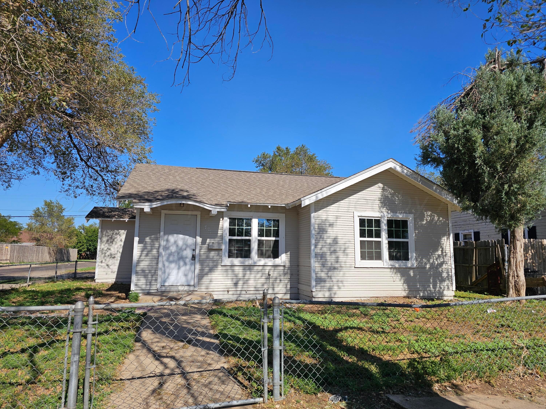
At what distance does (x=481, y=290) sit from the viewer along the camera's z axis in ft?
42.1

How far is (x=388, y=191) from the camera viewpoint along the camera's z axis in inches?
445

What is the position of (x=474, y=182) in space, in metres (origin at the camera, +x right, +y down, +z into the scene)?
(6.41, -0.69, 10.71)

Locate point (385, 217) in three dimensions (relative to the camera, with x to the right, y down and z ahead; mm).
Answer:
(3714, 428, 11080)

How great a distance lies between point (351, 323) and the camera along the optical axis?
7396mm

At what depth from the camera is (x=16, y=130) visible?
31.7 ft

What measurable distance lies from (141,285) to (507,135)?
11.5m

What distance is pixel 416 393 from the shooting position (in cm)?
397

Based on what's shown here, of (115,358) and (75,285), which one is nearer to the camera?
(115,358)

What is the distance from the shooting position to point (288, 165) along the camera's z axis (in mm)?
38219

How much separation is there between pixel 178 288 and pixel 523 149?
11.0 metres

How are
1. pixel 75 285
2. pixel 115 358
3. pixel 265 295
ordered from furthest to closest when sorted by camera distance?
pixel 75 285
pixel 115 358
pixel 265 295

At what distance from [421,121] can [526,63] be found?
337cm

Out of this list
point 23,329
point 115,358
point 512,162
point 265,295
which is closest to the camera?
point 265,295

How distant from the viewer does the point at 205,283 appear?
1055 cm

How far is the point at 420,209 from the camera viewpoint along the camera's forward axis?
37.6 feet

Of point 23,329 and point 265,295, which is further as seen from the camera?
point 23,329

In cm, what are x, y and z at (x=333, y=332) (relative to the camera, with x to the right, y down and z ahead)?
(120, 253, 663)

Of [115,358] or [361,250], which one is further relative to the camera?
[361,250]

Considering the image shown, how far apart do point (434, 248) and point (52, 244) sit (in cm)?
4720

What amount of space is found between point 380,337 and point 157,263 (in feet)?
22.7

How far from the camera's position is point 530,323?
7.39 meters

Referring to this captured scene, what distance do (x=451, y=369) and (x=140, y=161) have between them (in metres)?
15.9
